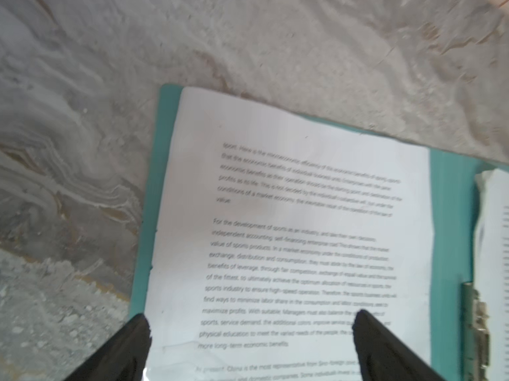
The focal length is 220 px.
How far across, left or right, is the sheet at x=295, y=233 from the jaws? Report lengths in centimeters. Seen from the wrist camera, the sheet at x=295, y=233 is offset from the fingertips by 3.2 cm right.
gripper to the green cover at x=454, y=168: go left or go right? To grasp the green cover at x=454, y=168, the jaws have to slide right.
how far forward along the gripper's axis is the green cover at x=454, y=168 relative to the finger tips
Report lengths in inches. Depth-wise, along the approach, the green cover at x=454, y=168 lies in front of the fingers by 4.9 in.
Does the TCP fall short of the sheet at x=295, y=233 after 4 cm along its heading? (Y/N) Y
